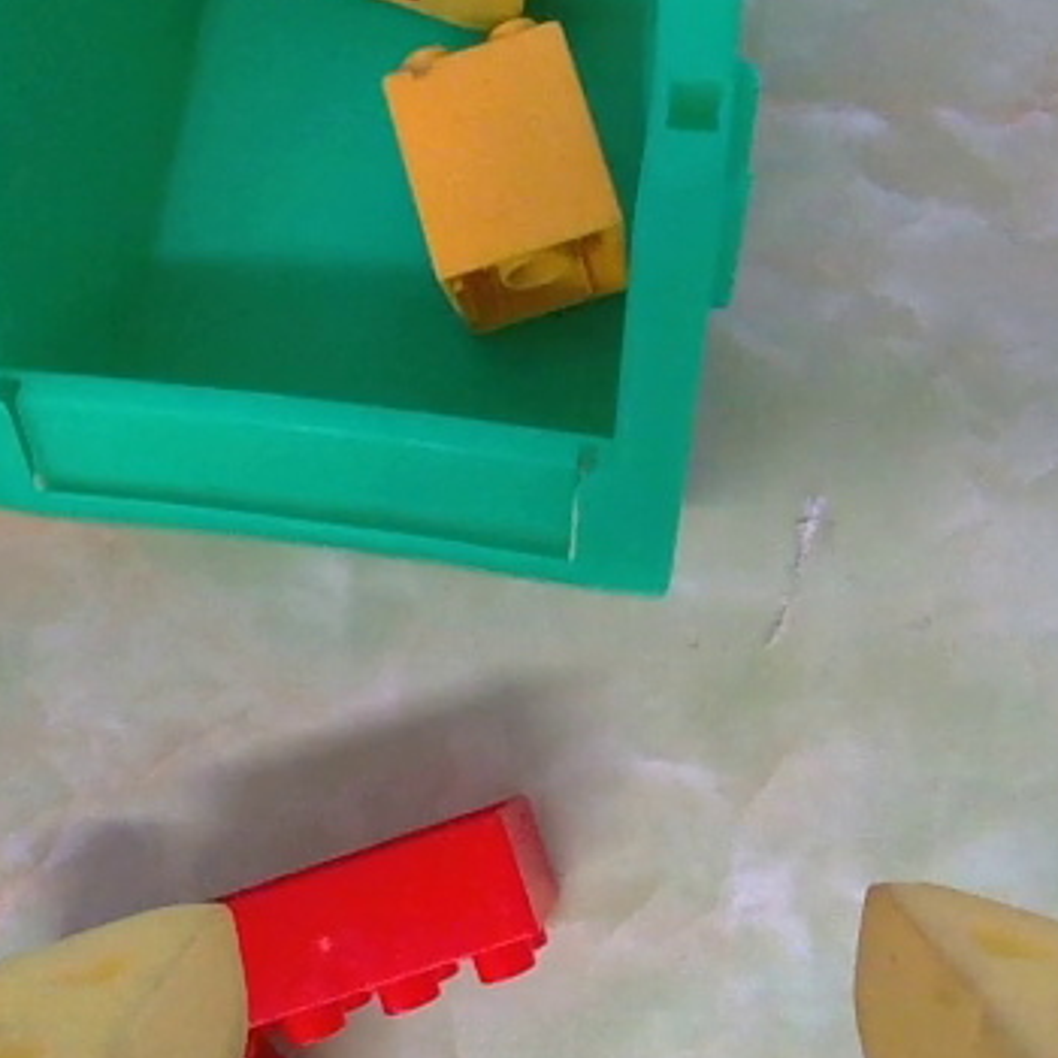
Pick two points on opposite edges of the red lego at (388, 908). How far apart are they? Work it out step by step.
Real size: about 2.5 cm
Edge pixels: (369, 851), (422, 1005)
Size in the image = sqrt((422 - 369)^2 + (1005 - 851)^2) = 163 px
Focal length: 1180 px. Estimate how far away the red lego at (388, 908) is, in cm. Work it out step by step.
Depth = focal length * real size / size in the image = 1180 * 2.5 / 163 = 18.1 cm
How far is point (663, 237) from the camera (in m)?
0.144
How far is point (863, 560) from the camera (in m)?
0.208
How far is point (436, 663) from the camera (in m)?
0.216
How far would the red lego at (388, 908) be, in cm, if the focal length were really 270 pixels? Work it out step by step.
Depth = focal length * real size / size in the image = 270 * 2.5 / 163 = 4.1 cm
